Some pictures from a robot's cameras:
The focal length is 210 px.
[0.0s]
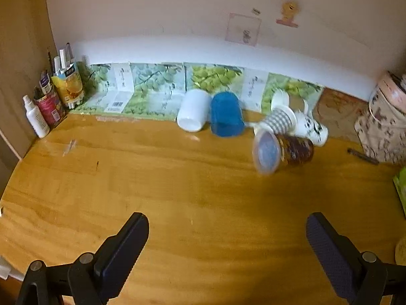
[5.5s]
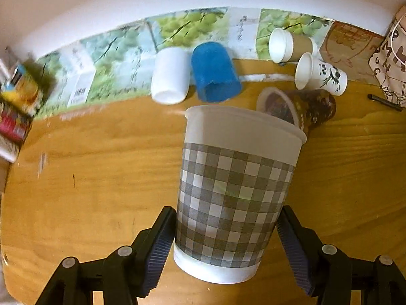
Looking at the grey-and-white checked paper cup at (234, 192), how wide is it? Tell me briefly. Approximately 0.052 meters.
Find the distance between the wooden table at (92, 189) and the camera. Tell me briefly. I'd estimate 0.283 meters.
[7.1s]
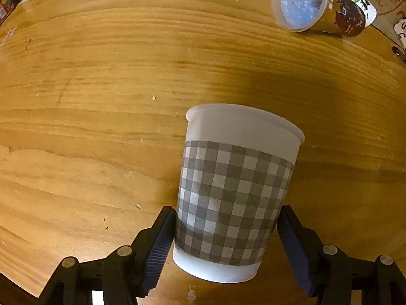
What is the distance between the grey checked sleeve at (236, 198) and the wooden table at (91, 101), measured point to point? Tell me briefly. My estimate is 0.151 meters.
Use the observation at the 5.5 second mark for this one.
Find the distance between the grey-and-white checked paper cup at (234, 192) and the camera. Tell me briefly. 0.086 meters from the camera.
